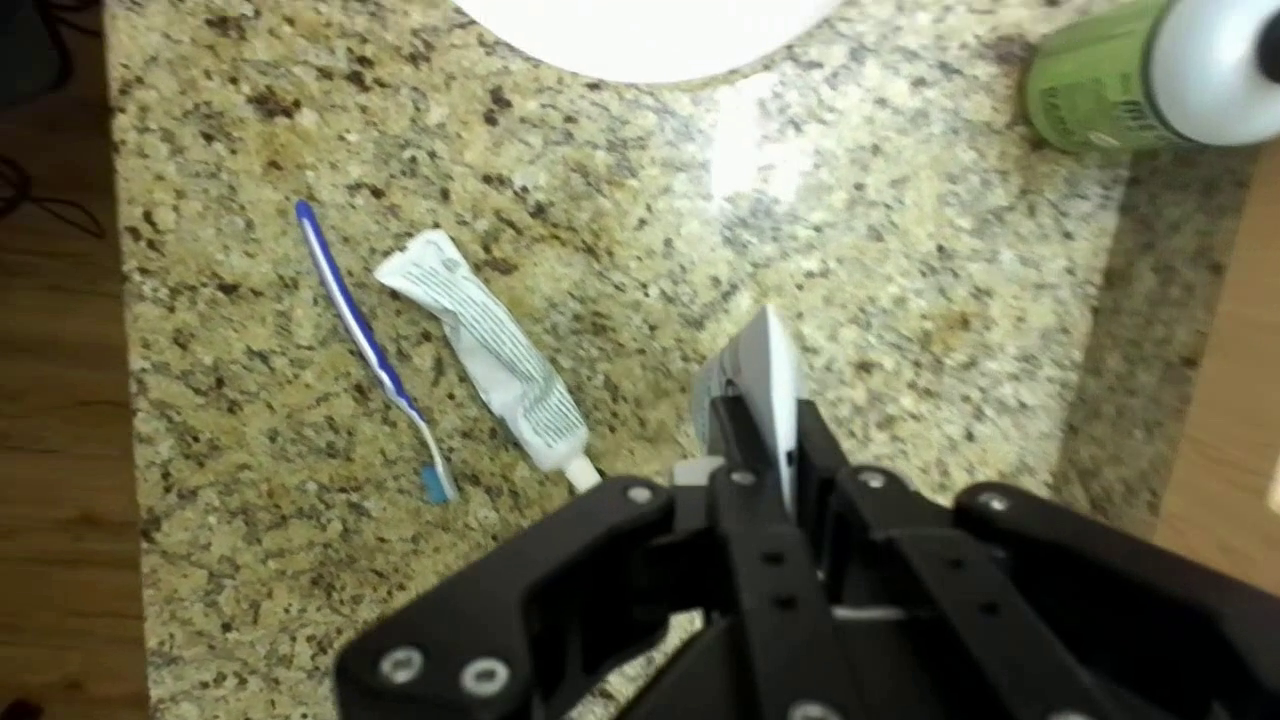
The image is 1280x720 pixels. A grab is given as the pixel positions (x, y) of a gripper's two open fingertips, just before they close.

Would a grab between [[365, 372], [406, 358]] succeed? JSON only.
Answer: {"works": true}

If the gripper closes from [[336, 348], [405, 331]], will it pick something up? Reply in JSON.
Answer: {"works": true}

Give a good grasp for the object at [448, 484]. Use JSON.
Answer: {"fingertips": [[356, 365], [403, 345]]}

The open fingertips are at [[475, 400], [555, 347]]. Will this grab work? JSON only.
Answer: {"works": true}

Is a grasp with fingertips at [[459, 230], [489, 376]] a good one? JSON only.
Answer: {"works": false, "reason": "slips"}

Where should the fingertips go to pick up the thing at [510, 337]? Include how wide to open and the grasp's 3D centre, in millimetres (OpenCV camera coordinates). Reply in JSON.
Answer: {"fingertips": [[455, 385], [552, 328]], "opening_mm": 65, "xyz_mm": [-77, -4, 414]}

